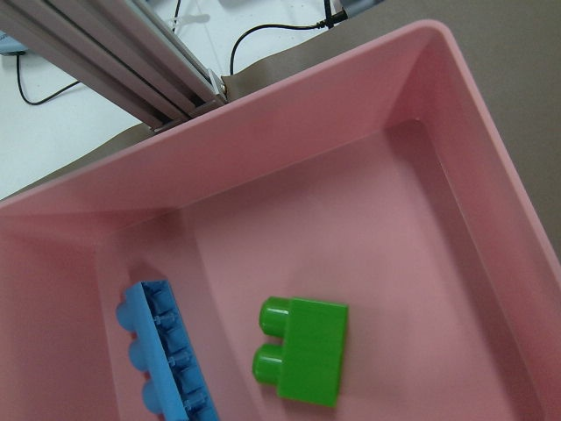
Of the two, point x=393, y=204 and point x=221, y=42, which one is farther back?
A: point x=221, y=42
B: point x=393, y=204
A

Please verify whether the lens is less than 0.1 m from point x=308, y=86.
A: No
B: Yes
A

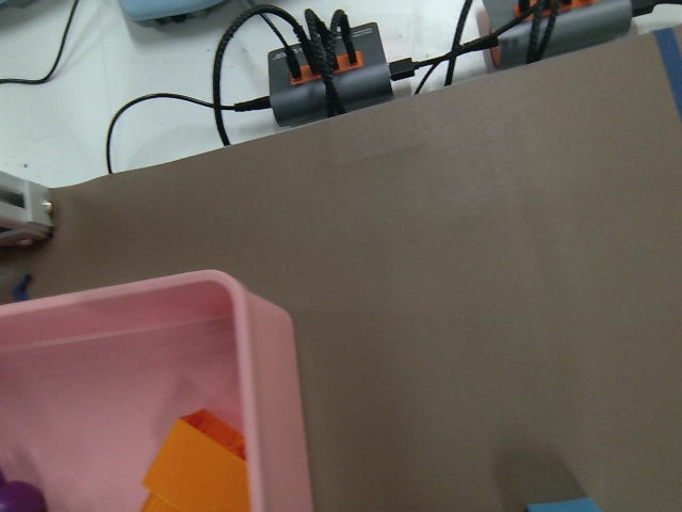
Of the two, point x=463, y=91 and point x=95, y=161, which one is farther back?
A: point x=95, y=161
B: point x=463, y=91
A

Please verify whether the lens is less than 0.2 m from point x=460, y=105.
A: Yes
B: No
B

